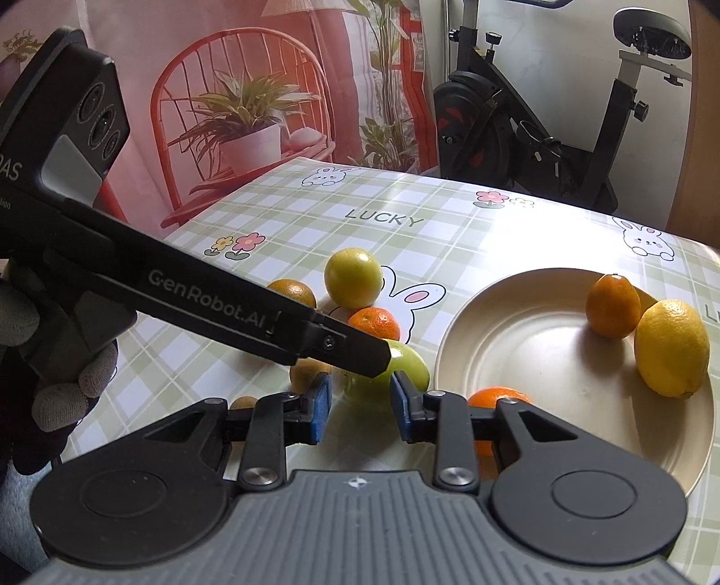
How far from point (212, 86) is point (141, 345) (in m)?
0.541

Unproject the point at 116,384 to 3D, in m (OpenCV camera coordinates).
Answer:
(-0.221, 0.079, 0.242)

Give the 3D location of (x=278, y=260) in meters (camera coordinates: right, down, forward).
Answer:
(-0.082, -0.038, 0.337)

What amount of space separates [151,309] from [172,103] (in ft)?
2.139

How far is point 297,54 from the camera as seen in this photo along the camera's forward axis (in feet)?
1.939

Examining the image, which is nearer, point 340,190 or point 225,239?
point 225,239

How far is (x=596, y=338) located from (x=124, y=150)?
29.42 inches

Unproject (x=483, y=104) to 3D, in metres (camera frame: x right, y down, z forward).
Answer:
(0.409, -0.634, 0.913)

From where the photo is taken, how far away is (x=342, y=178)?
1.572 feet

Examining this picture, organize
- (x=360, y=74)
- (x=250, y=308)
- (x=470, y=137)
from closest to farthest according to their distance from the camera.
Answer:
(x=250, y=308)
(x=360, y=74)
(x=470, y=137)

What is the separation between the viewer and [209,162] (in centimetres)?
60.8

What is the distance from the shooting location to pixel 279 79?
60.0 cm

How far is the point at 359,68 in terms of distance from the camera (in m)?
0.724

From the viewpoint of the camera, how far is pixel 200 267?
7.8 centimetres

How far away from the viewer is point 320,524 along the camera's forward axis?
0.045 meters

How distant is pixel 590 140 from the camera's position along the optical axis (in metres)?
0.890

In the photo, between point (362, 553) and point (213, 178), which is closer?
point (362, 553)

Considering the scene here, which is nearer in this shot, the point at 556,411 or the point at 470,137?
the point at 556,411

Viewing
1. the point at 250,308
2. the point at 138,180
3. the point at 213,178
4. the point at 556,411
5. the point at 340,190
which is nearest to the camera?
the point at 250,308

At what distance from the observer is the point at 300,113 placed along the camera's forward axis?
66.4 cm

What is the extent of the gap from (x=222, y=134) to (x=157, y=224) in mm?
230

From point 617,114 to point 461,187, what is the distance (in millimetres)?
603

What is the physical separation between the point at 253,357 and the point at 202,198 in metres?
0.533
